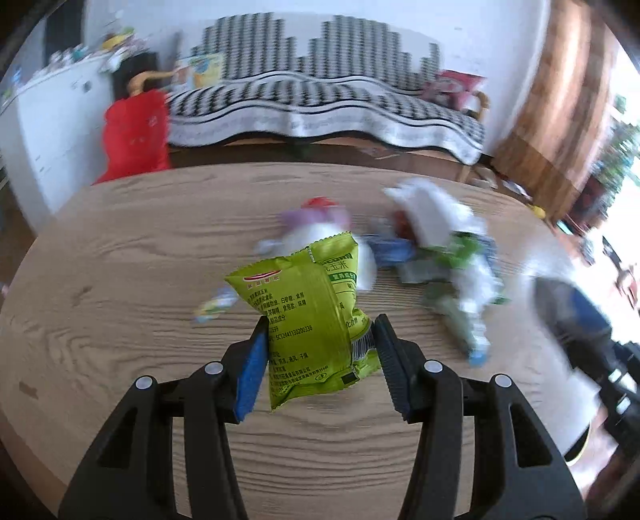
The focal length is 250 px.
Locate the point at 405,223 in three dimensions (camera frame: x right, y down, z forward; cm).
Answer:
(9.9, -4.2, 27.5)

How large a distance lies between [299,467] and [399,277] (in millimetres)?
224

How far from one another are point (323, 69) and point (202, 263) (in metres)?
1.302

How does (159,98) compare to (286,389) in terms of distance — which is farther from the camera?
(159,98)

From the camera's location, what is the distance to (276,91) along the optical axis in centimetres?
77.7

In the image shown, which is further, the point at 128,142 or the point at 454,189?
the point at 128,142

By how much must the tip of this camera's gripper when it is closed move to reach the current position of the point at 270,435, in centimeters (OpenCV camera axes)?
(-4.0, 10.7, 2.7)

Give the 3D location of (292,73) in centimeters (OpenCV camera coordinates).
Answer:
(-15.1, -98.9, 103.5)

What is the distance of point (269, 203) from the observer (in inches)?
13.54

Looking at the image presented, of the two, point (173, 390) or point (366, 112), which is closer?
point (173, 390)

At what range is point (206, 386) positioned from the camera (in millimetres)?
63

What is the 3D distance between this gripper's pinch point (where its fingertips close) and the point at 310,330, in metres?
0.027

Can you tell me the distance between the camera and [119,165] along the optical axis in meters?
0.681

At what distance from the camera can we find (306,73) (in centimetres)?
104.6

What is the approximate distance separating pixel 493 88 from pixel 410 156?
105.3 cm

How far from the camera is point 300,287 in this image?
0.108 metres

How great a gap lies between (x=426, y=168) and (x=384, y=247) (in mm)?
1508

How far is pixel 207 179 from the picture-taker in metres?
0.379

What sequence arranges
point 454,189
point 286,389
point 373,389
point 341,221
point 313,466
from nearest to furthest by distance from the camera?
1. point 286,389
2. point 313,466
3. point 373,389
4. point 341,221
5. point 454,189

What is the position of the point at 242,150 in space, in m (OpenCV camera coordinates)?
(-0.323, -0.447, 0.906)

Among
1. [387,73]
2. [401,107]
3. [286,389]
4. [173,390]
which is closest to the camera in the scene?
[173,390]

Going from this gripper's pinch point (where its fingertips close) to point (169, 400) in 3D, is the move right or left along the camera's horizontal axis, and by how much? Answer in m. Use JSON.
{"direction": "left", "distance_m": 0.048}

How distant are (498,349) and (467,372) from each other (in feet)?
0.200

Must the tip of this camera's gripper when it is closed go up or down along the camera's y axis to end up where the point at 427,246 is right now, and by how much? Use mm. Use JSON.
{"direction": "up", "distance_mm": 48}

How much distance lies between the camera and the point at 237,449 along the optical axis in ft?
0.475

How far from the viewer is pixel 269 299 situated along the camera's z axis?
0.107 metres

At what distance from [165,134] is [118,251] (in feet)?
2.232
